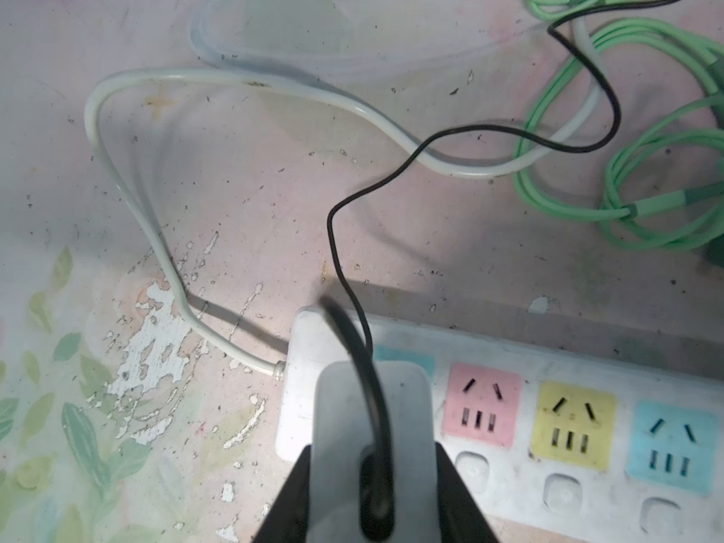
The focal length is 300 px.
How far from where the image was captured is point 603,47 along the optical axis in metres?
0.177

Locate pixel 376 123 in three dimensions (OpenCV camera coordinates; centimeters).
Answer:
(1.0, -8.6, 19.4)

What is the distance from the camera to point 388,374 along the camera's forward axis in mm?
81

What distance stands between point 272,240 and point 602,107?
21.2cm

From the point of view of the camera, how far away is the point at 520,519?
141 mm

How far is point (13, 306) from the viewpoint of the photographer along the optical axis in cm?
23.6

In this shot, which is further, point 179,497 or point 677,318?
point 179,497

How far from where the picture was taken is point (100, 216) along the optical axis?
22.9 cm

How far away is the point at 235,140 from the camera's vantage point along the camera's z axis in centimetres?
21.5

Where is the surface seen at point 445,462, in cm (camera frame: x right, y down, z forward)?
(2.3, 4.9, 8.2)

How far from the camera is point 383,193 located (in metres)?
0.194

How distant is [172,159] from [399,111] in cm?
16.2

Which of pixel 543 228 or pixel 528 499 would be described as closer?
pixel 528 499

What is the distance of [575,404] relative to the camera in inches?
5.50

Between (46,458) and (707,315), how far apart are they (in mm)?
431

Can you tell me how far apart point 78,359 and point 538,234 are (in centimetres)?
32.1

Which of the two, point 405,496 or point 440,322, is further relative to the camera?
point 440,322

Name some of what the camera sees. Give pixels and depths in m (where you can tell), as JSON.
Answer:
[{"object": "long white power strip", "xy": [534, 371], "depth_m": 0.144}, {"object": "thin black cable", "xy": [333, 245]}, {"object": "teal end socket", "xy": [421, 361]}]
